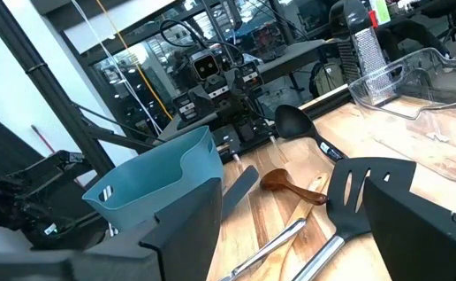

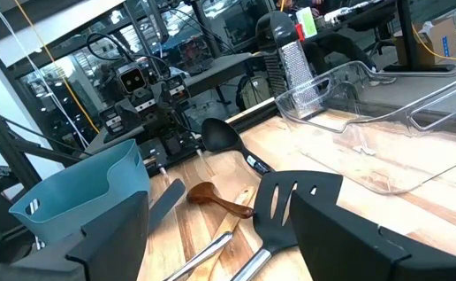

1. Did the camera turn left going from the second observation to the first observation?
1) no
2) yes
2
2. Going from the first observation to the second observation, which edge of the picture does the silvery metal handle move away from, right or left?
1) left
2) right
2
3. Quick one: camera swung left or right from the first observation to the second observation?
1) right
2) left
1
